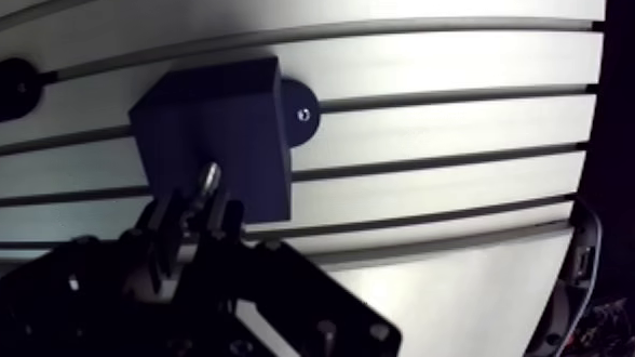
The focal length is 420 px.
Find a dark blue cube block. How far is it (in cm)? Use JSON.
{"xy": [205, 117], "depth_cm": 20.1}
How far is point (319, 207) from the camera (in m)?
0.307
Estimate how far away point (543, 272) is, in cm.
32.0
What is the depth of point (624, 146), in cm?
121.6
